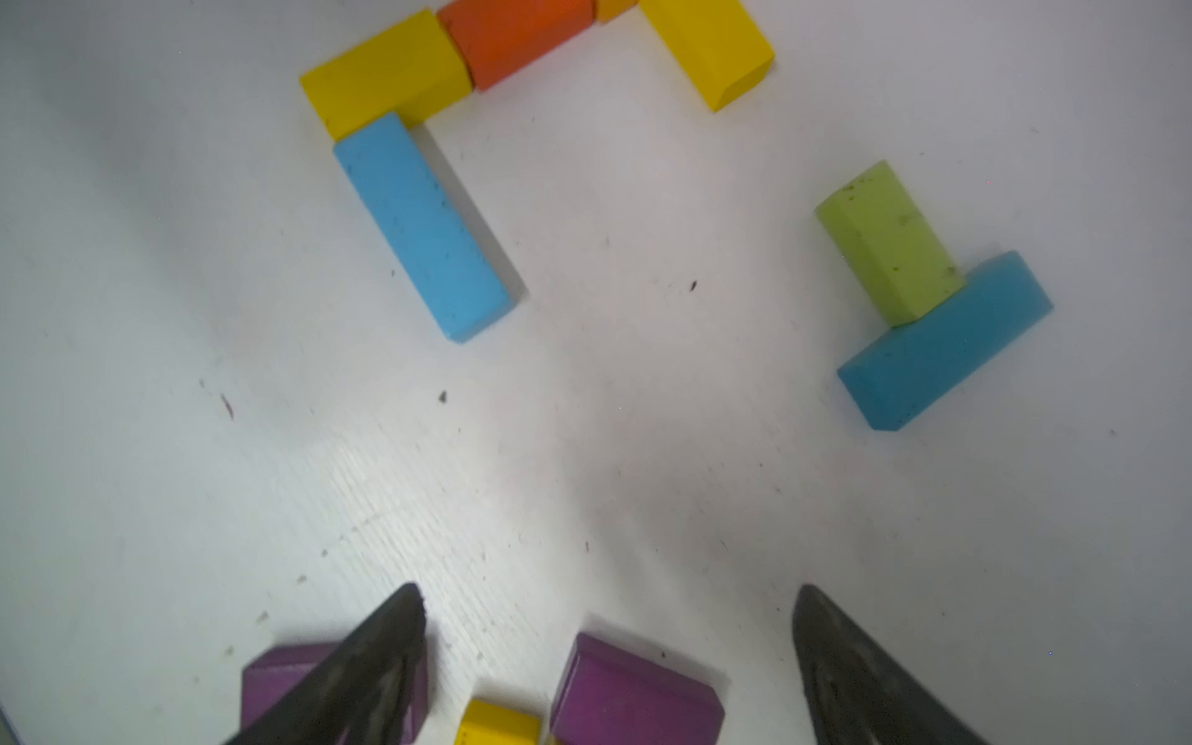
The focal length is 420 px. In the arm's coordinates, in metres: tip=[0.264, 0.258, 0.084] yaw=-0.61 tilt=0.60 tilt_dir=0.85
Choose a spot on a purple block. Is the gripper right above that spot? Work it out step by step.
Purple block: pixel (635, 690)
Spot straight below the gripper: (587, 530)
Error right in the image ≈ 0.018 m
Error up in the image ≈ -0.050 m
Image right, in the arm's axes = (cos(yaw), sin(yaw)) = (cos(-0.61), sin(-0.61)) = (0.820, -0.573)
Image up, in the arm's axes = (-sin(yaw), cos(yaw)) = (0.573, 0.820)
Move = error right * image right + error up * image up = 0.018 * (0.820, -0.573) + (-0.050) * (0.573, 0.820) = (-0.014, -0.051) m
Target = tip + move = (0.264, 0.258) + (-0.014, -0.051) = (0.250, 0.207) m
Distance to move = sqrt((-0.014)^2 + (-0.051)^2) = 0.053 m
Lined up (within 0.02 m)? 0.053 >= 0.02, so no
